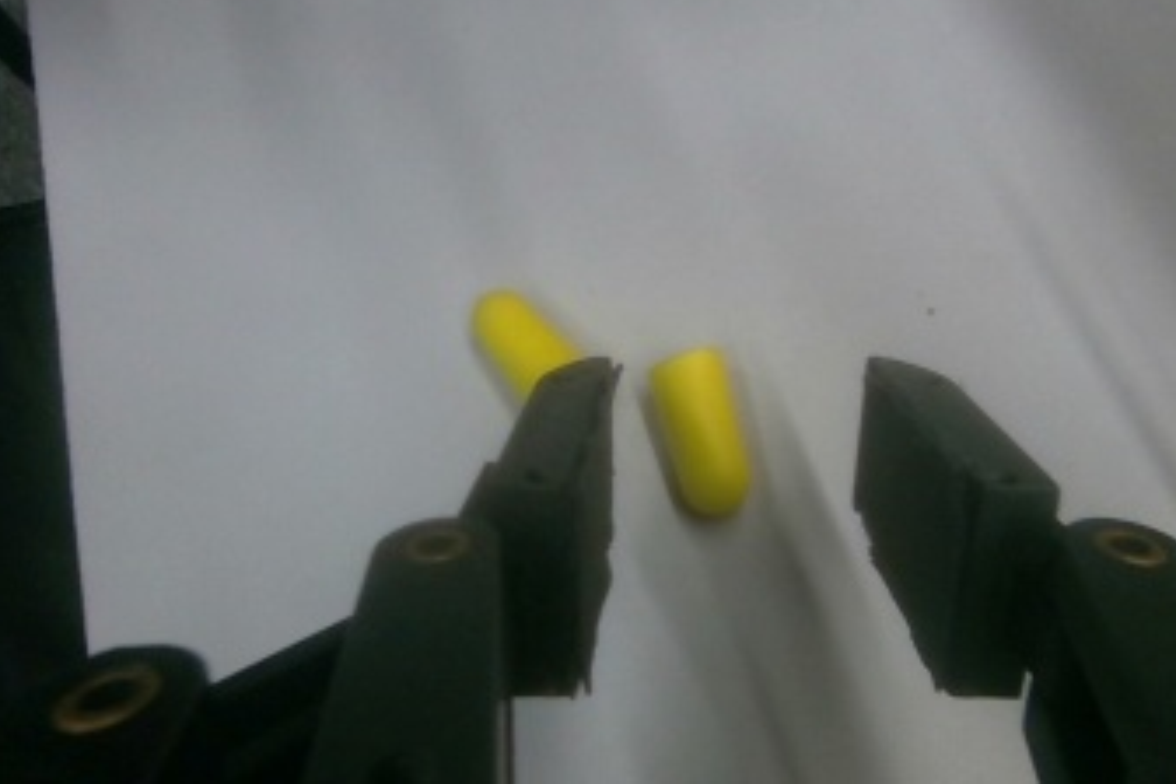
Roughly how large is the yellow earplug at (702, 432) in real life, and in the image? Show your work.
Real size ≈ 2.6 cm
Edge pixels: (684, 356), (723, 515)
Size in pixels = √((723 - 684)² + (515 - 356)²) = 164 px
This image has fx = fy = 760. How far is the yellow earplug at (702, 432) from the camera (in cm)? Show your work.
Depth = focal length × real size / size in pixels = 760 × 2.6 / 164 = 12.0 cm
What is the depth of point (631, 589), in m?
0.116
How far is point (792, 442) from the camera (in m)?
0.124
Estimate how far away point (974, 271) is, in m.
0.135
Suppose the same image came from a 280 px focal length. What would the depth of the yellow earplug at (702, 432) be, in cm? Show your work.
Depth = focal length × real size / size in pixels = 280 × 2.6 / 164 = 4.4 cm
